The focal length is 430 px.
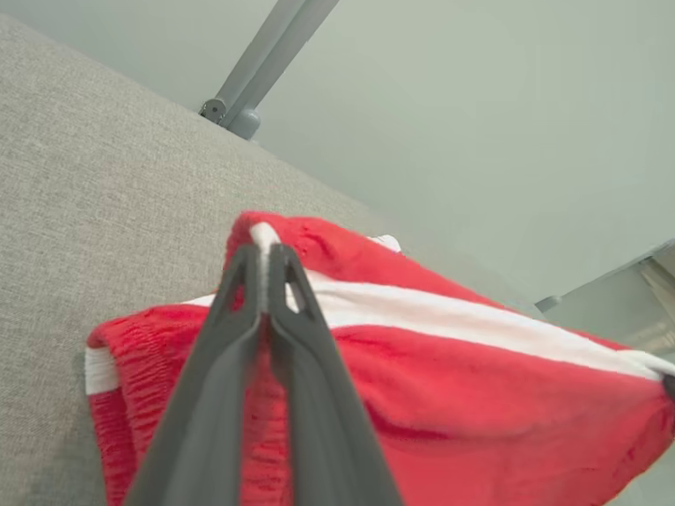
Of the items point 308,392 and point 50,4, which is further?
point 50,4

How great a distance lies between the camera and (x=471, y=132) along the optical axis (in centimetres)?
77.5

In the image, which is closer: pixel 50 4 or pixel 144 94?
pixel 144 94

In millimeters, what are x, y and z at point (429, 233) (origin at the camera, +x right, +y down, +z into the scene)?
(190, -43, 957)

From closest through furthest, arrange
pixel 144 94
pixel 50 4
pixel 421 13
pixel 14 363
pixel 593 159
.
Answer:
pixel 14 363, pixel 144 94, pixel 50 4, pixel 421 13, pixel 593 159

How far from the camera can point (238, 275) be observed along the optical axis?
0.298 ft

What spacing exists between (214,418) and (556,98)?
826mm

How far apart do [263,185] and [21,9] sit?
468 mm

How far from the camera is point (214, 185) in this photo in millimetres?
299

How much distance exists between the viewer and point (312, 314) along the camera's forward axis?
8.4cm

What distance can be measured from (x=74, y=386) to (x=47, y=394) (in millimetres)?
11

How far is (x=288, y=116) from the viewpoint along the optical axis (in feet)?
2.295

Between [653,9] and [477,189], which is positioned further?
[477,189]

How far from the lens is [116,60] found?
56.1 centimetres

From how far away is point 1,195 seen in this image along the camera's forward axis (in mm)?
180

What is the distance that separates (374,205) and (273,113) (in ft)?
0.934

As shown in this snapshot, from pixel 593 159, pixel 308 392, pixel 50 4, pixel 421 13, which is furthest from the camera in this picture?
pixel 593 159

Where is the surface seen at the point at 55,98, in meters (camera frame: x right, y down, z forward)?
(-0.180, -0.100, 0.241)

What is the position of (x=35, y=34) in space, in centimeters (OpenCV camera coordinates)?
(-21.9, -16.2, 26.9)

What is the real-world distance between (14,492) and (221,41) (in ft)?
1.932

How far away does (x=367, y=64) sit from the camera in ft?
2.136

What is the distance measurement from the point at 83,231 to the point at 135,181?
0.055 m

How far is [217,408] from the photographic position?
63 mm
